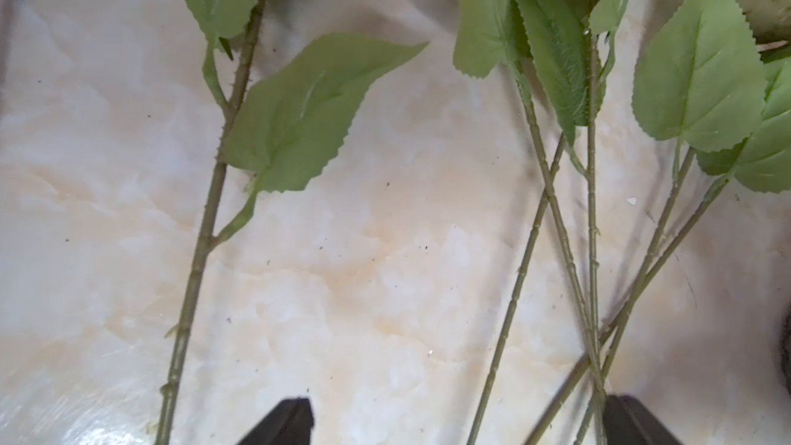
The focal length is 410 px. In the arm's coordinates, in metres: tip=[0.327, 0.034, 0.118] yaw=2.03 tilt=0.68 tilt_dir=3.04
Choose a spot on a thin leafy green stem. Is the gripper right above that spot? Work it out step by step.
Thin leafy green stem: at (543, 202)
Going straight down, the gripper lands at: (367, 323)
Offset right in the image ≈ 0.100 m
Offset up in the image ≈ 0.055 m
Image right, in the arm's axes = (cos(yaw), sin(yaw)) = (cos(2.03), sin(2.03)) = (-0.443, 0.896)
Image up, in the arm's axes = (-sin(yaw), cos(yaw)) = (-0.896, -0.443)
Move = offset right × image right + offset up × image up = 0.100 × (-0.443, 0.896) + 0.055 × (-0.896, -0.443) = (-0.094, 0.065) m
New position = tip + move = (0.327, 0.034) + (-0.094, 0.065) = (0.233, 0.099) m
Length of the move = √((-0.094)² + 0.065²) = 0.114 m
Lined up (within 0.02 m)? 0.114 ≥ 0.02, so no
